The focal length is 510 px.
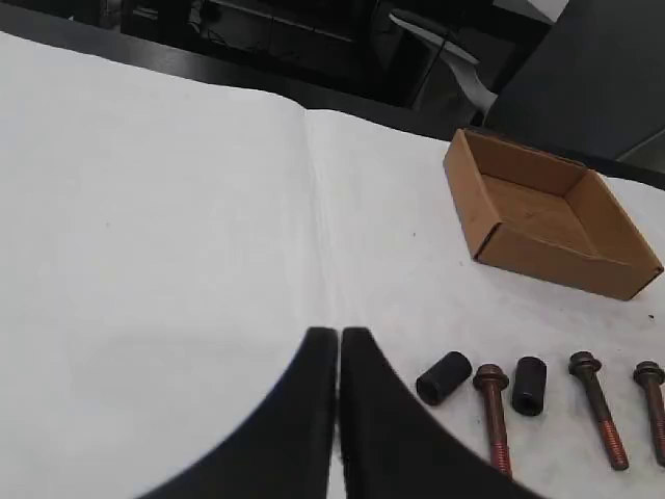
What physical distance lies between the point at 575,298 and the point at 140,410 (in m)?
0.34

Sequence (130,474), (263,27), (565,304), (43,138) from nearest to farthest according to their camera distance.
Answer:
(130,474)
(43,138)
(565,304)
(263,27)

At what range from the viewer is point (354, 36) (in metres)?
2.88

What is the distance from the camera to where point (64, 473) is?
20.5cm

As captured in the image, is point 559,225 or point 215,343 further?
point 559,225

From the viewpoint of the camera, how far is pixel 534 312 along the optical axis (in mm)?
385

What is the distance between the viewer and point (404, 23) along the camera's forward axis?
1194mm

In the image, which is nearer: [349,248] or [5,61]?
[349,248]

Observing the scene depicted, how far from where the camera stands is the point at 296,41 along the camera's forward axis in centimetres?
246.9

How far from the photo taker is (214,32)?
7.695ft

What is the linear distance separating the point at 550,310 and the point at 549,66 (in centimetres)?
92.6

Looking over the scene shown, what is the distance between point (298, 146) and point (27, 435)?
30.8cm

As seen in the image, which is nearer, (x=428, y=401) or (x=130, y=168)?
(x=428, y=401)

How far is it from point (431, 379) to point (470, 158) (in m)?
0.24

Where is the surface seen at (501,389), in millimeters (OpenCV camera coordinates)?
(99, 96, 304)

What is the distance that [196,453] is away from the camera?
0.23 meters

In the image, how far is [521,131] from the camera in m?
1.19

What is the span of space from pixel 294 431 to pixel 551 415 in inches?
11.32

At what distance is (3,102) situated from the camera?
1.219 feet

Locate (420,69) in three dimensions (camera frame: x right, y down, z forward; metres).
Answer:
(0.362, -0.658, 2.140)

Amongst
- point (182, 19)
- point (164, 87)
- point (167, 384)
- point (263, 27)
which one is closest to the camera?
point (167, 384)

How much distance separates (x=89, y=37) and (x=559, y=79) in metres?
0.96

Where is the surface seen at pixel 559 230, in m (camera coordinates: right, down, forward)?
(0.216, 0.003, 0.494)
